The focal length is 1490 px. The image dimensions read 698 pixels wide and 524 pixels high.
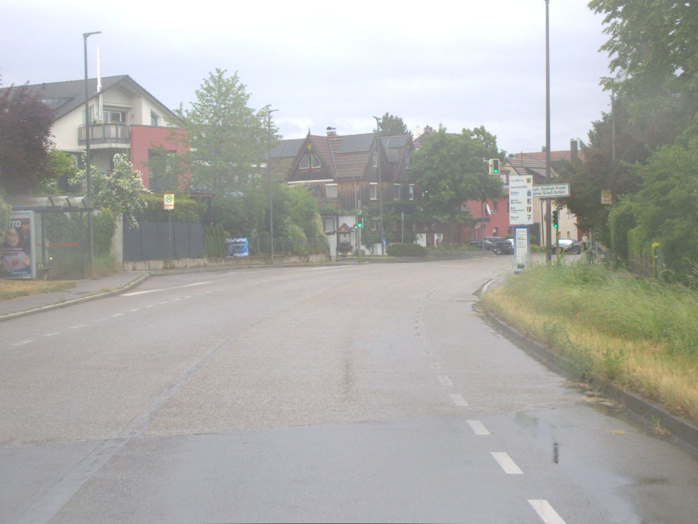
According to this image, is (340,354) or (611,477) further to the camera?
(340,354)

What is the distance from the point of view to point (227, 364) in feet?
59.6

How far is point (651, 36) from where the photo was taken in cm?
2797

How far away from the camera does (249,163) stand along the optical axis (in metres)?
79.7

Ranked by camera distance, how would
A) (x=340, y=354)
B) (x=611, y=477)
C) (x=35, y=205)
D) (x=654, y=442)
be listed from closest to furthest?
(x=611, y=477) < (x=654, y=442) < (x=340, y=354) < (x=35, y=205)

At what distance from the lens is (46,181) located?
1843 inches

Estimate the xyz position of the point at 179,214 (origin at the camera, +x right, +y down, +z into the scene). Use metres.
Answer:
(-7.52, -2.12, 66.43)

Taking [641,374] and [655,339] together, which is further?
[655,339]

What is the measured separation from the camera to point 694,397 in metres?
12.0

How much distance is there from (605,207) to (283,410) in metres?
53.8

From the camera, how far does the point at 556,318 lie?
23.7m

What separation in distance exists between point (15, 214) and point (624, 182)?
99.0 ft

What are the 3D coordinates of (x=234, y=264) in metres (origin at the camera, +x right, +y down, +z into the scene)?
(-5.25, 0.12, 68.43)

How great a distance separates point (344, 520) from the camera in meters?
8.26

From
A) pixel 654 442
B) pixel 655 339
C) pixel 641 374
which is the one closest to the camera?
pixel 654 442

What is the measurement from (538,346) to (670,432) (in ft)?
30.8

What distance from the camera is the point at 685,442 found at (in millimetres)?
11594

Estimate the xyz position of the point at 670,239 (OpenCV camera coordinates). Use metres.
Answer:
(9.20, -0.66, 42.90)

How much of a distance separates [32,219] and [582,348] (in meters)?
29.3

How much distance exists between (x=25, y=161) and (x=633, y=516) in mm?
39391

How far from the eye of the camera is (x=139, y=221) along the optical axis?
59867 mm

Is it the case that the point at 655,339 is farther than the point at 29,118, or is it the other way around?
the point at 29,118

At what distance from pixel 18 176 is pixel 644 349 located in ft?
108
